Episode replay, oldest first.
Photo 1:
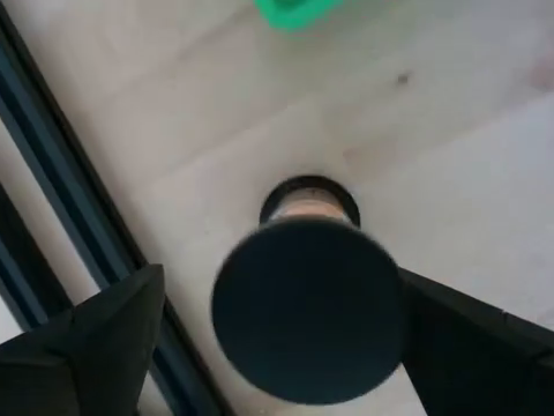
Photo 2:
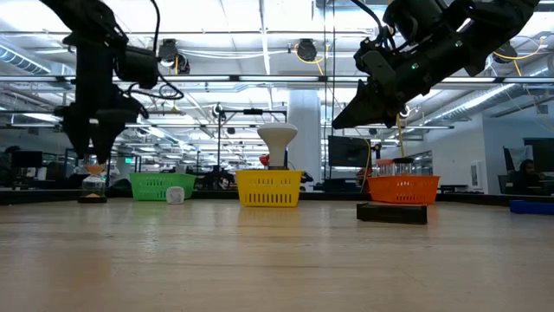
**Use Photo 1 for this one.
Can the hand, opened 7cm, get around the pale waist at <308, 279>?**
yes

